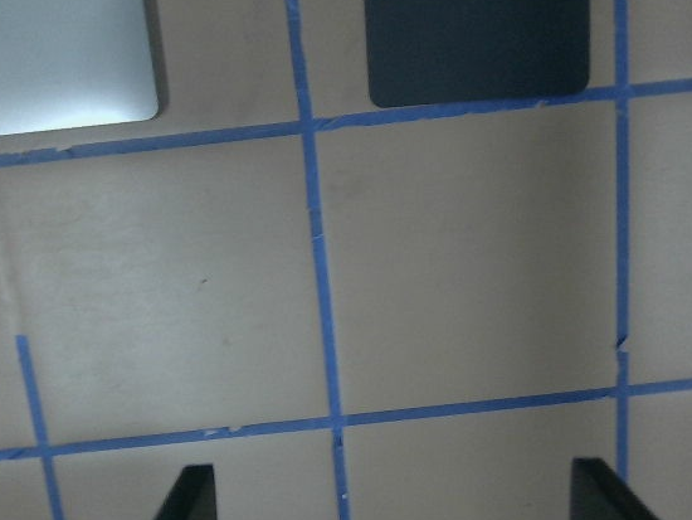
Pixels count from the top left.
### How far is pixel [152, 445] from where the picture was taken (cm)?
48.2 centimeters

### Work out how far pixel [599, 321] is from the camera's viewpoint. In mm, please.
469 millimeters

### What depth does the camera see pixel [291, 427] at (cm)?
48.2 centimeters

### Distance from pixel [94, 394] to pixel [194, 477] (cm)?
37.9 centimeters

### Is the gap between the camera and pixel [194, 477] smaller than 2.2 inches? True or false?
false

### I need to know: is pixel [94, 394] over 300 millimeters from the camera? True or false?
true

